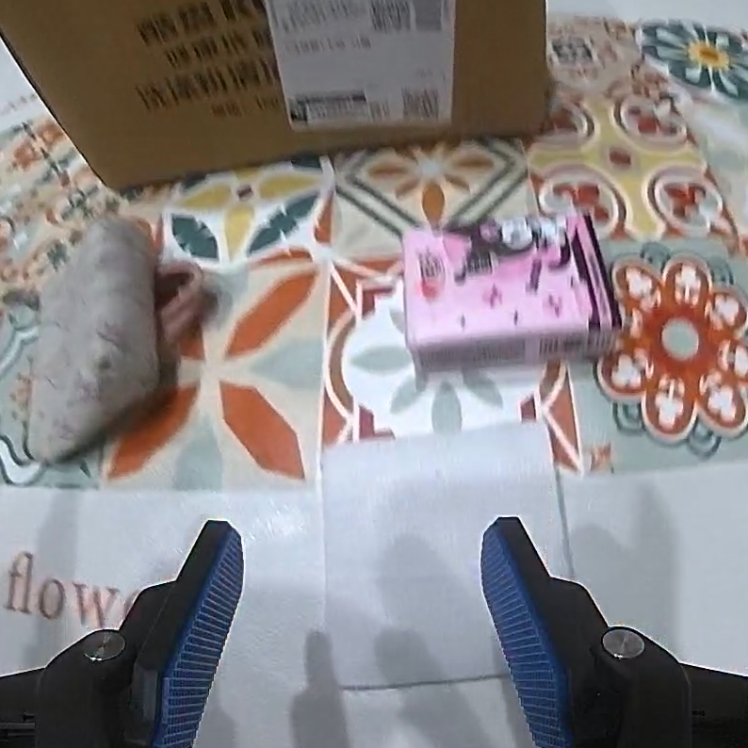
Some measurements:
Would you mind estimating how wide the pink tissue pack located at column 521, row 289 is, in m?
About 0.068 m, judging by the image.

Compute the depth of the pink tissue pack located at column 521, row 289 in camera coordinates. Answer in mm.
About 182 mm from the camera.

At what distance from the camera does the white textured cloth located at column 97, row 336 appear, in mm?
189 mm or so.

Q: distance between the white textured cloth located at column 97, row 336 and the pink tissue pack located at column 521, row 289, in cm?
About 14.5 cm.

